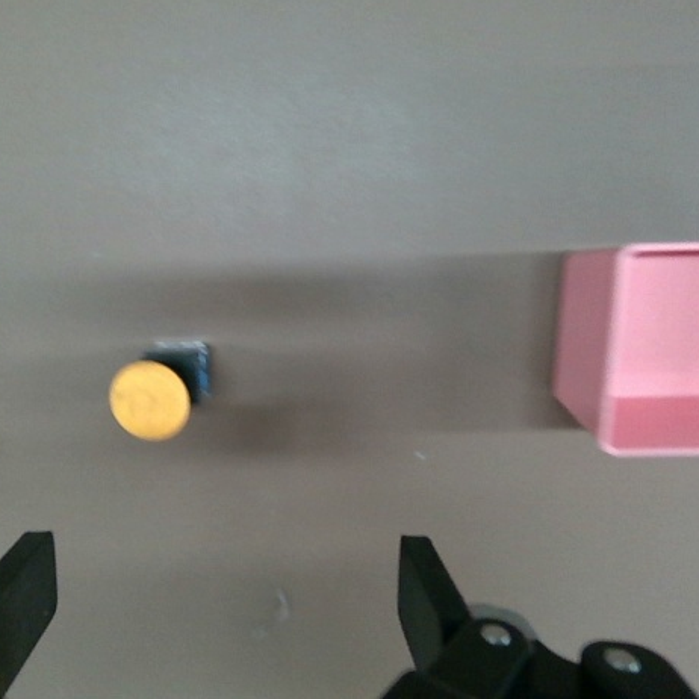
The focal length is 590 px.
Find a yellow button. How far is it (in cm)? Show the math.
Pixel: (149, 395)
Endpoints: (109, 400), (188, 400)
Size in the image = 188 − 109 = 79 px
True size ≈ 3.9 cm
Depth = focal length × true size ÷ size in the image = 590 × 3.9 ÷ 79 = 29.1 cm
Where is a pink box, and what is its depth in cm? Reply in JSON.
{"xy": [652, 372], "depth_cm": 36.3}
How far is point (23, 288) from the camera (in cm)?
35.4
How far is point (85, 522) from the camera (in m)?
0.39
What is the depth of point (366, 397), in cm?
36.9
